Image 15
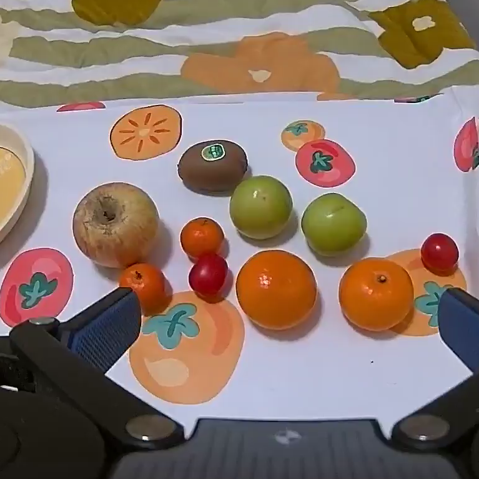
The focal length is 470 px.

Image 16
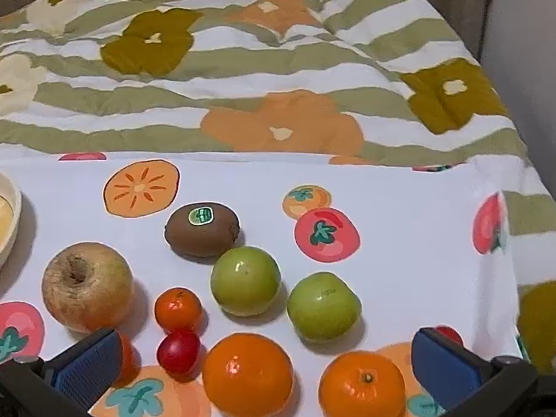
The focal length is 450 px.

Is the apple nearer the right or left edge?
Left.
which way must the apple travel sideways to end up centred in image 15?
Left.
